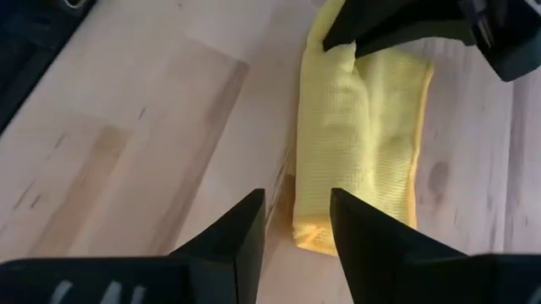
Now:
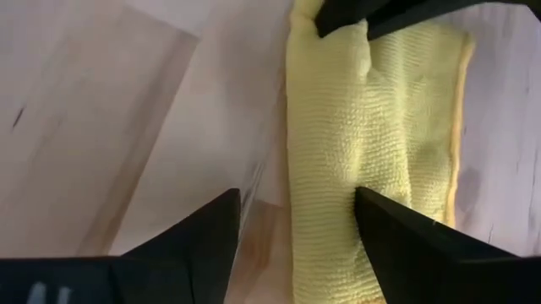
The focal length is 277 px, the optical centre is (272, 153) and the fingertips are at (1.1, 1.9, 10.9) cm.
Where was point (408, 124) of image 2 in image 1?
[383, 119]
